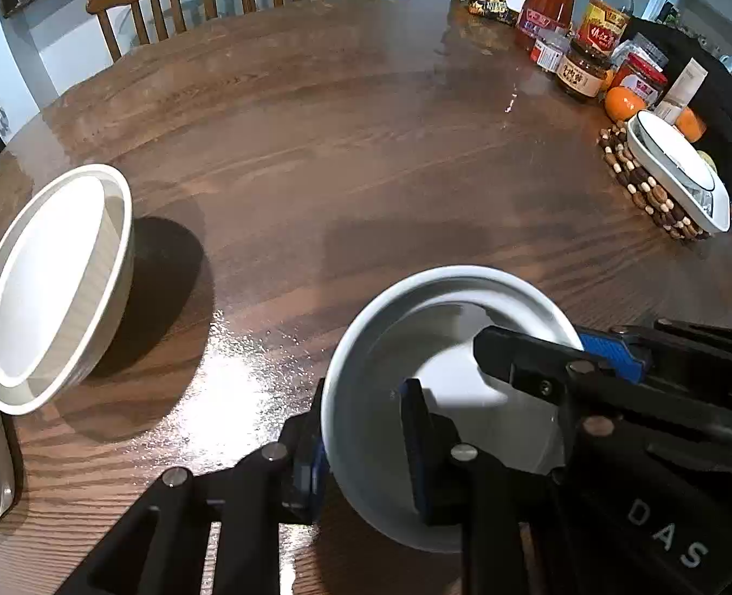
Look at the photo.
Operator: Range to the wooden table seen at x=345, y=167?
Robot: around 20.1 centimetres
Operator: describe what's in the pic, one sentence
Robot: A black gripper reaches over a white bowl on a dark brown wooden table, with another white bowl to the left and jars, orange fruit and white dishes at the upper right.
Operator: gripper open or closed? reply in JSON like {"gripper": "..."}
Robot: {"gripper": "open"}
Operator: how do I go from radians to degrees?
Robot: Multiply by 180/π
